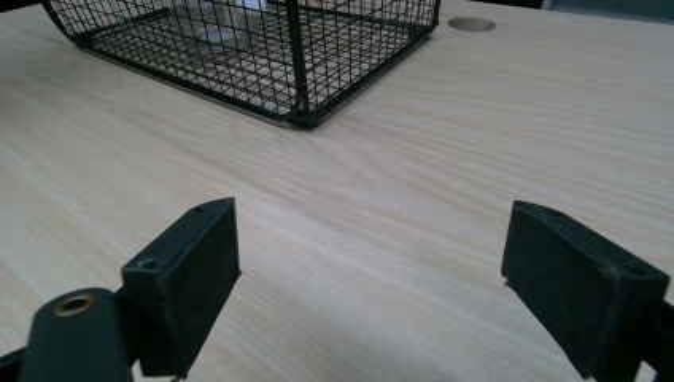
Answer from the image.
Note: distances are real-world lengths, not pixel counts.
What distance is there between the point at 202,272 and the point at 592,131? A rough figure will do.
24 centimetres
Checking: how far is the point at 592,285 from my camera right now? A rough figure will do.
6 centimetres
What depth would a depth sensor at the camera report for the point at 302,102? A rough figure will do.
23 centimetres
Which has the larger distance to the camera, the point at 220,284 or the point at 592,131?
the point at 592,131
